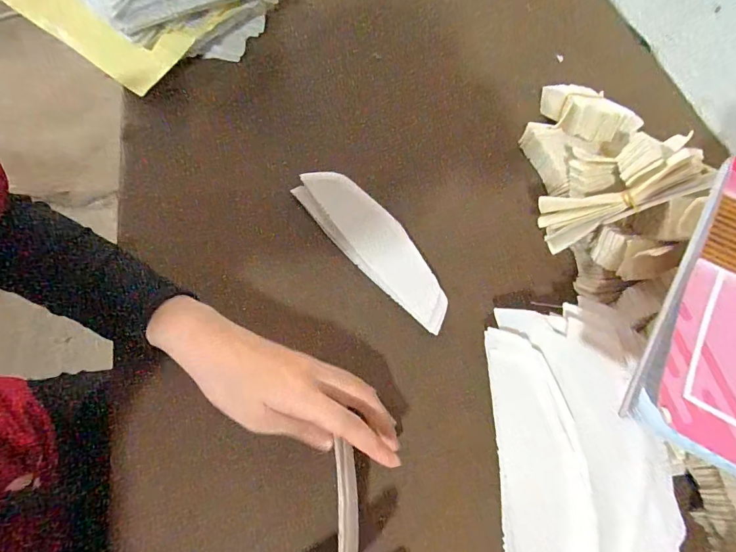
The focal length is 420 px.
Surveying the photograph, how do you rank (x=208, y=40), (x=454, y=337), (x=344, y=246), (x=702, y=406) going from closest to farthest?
(x=702, y=406) → (x=454, y=337) → (x=344, y=246) → (x=208, y=40)

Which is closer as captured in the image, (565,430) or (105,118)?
(565,430)

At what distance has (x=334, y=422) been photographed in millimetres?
286

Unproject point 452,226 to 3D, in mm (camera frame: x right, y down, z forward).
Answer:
(92, -54, 451)

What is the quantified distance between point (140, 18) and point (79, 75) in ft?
4.766

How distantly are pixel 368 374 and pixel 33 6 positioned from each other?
553 millimetres

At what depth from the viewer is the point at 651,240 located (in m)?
0.336

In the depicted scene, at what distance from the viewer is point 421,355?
1.196 feet

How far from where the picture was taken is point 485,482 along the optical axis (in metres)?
0.320

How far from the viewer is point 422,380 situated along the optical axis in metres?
0.359

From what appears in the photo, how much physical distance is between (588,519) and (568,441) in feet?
0.162

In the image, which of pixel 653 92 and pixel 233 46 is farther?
pixel 653 92

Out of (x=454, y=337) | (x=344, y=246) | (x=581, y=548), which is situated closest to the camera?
(x=581, y=548)

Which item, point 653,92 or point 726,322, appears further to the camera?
point 653,92

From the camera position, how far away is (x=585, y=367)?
1.049 feet

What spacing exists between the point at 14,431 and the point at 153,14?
0.439 metres

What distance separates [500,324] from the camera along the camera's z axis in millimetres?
362

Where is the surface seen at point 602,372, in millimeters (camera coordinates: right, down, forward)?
(176, 72, 312)

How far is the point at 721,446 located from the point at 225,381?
0.287 metres

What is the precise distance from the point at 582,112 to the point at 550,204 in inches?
4.59

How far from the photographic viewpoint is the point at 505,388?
34.1 centimetres

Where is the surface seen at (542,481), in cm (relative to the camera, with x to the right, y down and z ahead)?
(12.8, 15.1, 30.5)

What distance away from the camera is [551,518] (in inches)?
11.49
